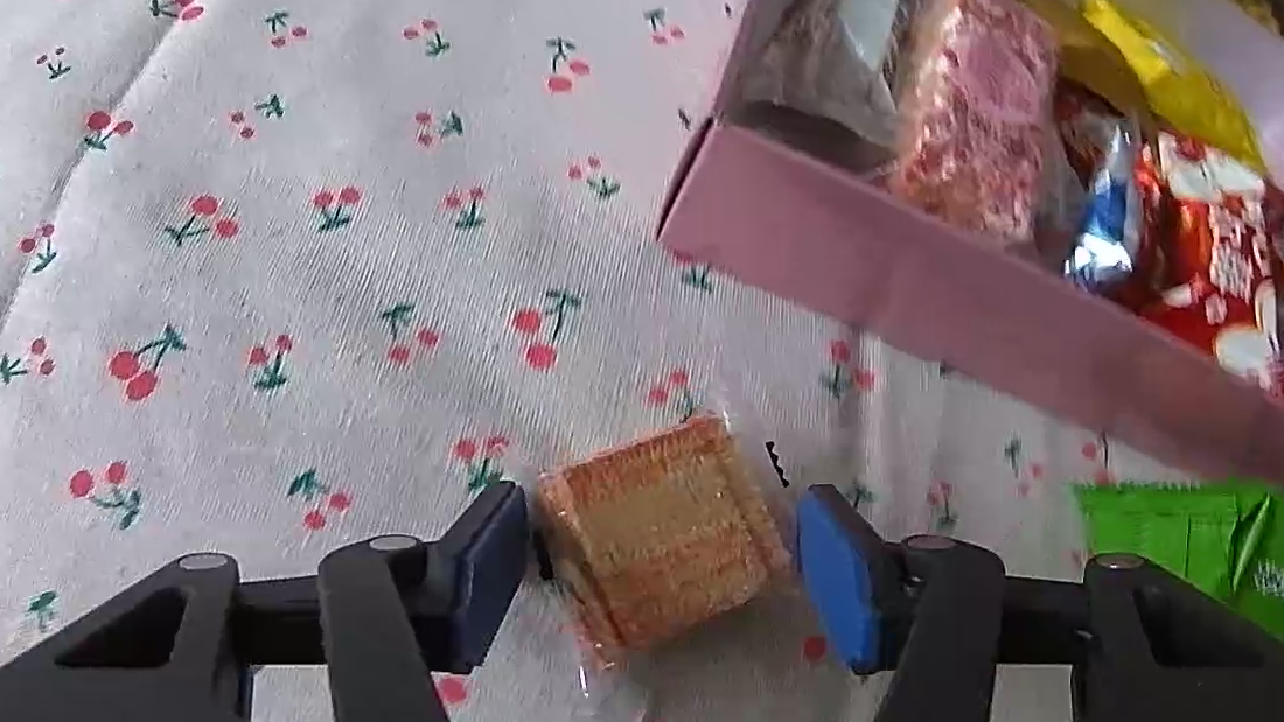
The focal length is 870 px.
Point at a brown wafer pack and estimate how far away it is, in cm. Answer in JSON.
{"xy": [664, 537], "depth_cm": 14.1}
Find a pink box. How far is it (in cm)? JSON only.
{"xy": [774, 216], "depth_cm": 17.7}
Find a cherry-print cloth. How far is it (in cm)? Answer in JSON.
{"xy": [203, 163], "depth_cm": 17.9}
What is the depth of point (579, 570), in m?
0.141
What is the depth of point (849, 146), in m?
0.224
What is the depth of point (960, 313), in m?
0.185
